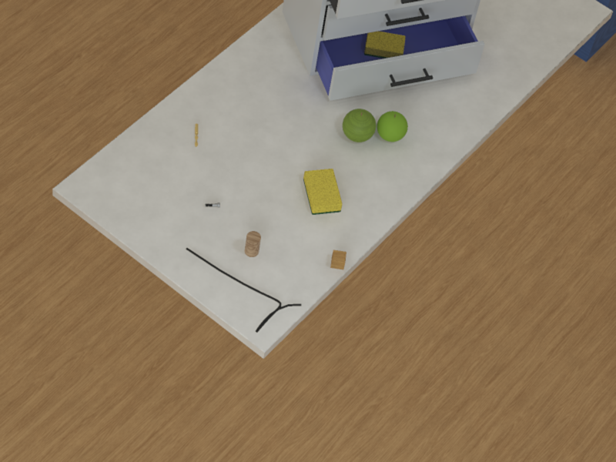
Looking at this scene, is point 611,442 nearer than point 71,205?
No

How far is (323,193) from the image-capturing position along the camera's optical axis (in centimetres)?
364.1

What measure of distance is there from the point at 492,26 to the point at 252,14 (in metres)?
1.399

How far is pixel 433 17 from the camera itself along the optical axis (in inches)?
151.28

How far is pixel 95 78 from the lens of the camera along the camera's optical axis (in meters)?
5.025

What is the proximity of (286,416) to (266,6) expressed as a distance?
159.9 cm

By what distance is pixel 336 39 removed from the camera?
395.6 cm

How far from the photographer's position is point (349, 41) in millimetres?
3958

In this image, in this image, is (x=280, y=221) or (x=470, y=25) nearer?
(x=280, y=221)

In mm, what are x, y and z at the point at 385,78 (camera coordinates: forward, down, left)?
(3833, -383, -194)

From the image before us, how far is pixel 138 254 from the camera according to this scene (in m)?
3.523

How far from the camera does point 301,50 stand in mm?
3918

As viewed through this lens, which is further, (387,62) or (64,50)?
(64,50)

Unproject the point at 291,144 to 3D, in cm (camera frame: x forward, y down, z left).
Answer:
(375.8, -21.3, 4.1)

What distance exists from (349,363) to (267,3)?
4.754 feet

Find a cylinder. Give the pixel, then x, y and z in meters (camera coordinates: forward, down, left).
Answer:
[252, 244], at (3.509, 0.031, 0.126)

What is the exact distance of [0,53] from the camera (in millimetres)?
5044

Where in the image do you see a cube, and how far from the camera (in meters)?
(338, 259), 3.535 meters

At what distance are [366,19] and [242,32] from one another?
4.931ft
